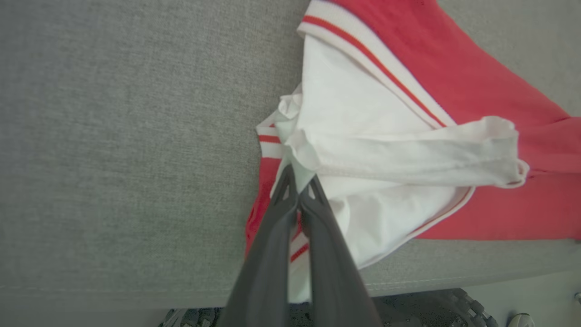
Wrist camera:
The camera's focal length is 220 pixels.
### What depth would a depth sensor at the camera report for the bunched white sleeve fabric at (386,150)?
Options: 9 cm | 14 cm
14 cm

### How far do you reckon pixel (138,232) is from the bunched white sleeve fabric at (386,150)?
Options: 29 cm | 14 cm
14 cm

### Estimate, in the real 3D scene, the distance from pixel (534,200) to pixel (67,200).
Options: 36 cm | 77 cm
36 cm

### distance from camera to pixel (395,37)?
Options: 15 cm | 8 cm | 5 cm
15 cm

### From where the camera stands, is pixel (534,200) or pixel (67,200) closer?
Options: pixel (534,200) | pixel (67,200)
pixel (67,200)

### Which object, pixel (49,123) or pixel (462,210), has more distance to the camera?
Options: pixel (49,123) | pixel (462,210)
pixel (462,210)

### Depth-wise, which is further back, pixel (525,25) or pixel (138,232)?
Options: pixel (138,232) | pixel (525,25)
pixel (525,25)

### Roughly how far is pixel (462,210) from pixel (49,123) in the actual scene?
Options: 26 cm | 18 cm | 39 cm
26 cm

